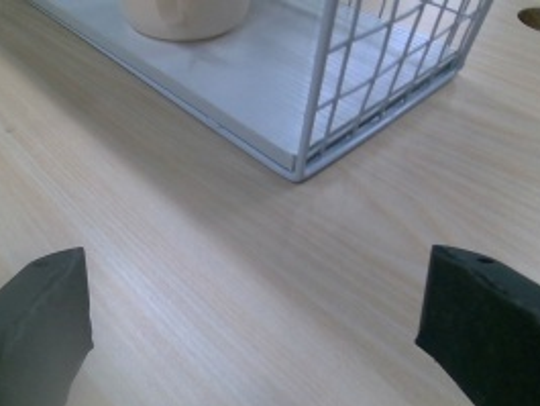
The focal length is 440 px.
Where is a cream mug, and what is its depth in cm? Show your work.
Pixel: (192, 21)
Opposite edges: (129, 20), (241, 20)
Size in the image = 241 - 129 = 112 px
Physical size ~ 6.9 cm
Depth = focal length * physical size / size in the image = 440 * 6.9 / 112 = 27.1 cm
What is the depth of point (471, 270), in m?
0.085
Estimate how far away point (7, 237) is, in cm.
19.1
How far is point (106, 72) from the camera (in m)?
0.280
